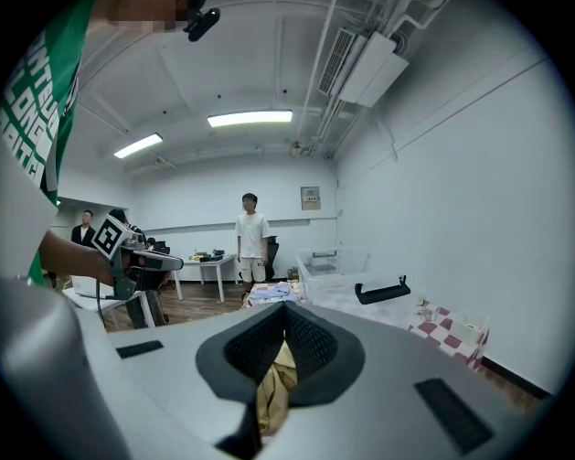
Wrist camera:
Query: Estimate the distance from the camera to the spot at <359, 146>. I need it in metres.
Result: 2.09 metres
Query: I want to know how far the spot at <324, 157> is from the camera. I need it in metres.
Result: 3.17 metres
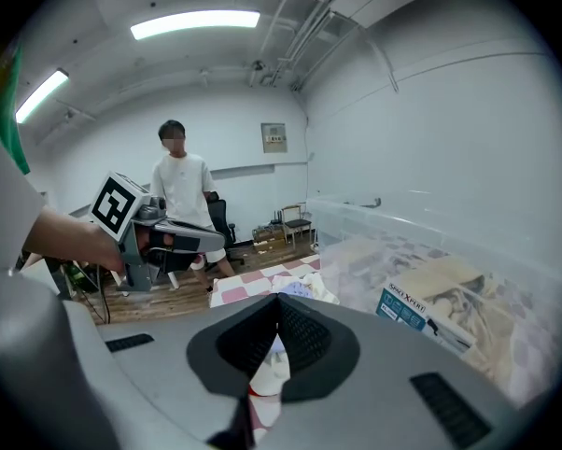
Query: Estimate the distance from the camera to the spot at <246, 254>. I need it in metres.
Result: 2.30 metres
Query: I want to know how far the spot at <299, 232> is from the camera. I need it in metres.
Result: 2.81 metres
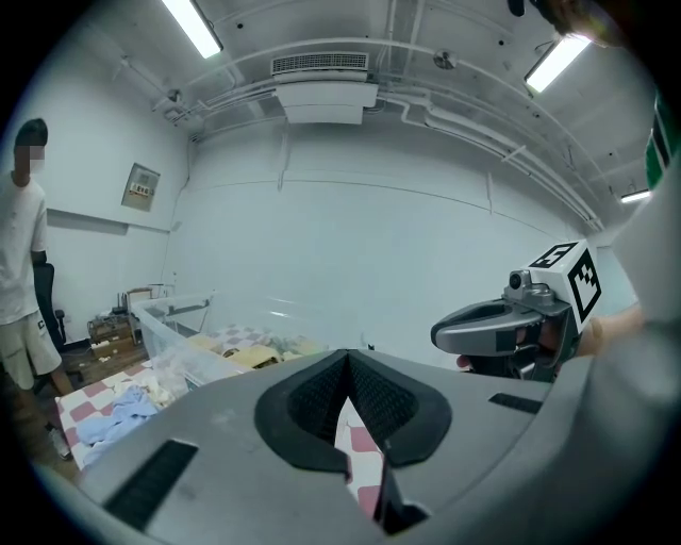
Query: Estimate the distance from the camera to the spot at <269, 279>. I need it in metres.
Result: 1.67 metres
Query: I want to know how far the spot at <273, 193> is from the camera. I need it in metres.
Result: 1.66 metres
